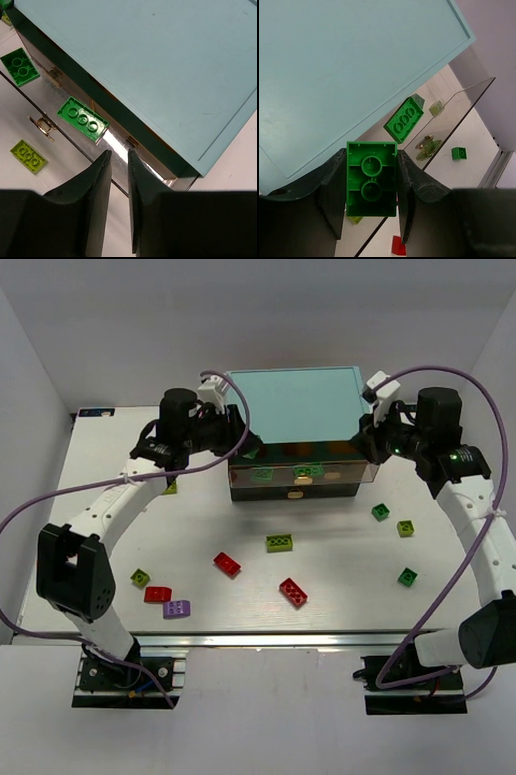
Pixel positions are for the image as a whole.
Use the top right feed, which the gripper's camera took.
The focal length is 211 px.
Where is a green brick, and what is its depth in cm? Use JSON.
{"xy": [371, 184], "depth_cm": 13.7}
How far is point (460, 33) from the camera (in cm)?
29.0
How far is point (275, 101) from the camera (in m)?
0.139
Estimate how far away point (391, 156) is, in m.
0.138
